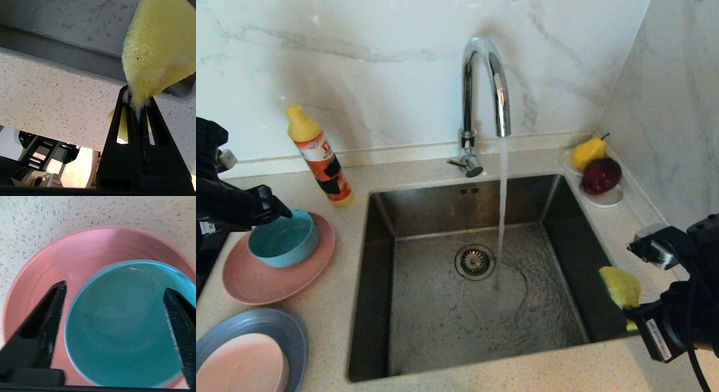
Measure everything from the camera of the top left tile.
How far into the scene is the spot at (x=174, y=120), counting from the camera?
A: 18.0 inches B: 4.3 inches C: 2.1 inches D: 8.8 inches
D
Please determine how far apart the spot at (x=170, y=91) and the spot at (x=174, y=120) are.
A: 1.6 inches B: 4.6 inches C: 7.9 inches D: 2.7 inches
A
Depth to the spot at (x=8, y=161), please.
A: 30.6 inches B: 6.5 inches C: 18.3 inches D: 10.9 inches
C
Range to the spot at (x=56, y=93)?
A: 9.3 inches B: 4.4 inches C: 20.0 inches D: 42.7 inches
A
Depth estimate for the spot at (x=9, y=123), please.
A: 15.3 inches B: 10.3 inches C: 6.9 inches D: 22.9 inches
B
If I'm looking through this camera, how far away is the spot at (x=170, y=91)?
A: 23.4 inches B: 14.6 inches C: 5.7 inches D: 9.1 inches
D
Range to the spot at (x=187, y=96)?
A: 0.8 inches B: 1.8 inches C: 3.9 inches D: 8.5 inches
D
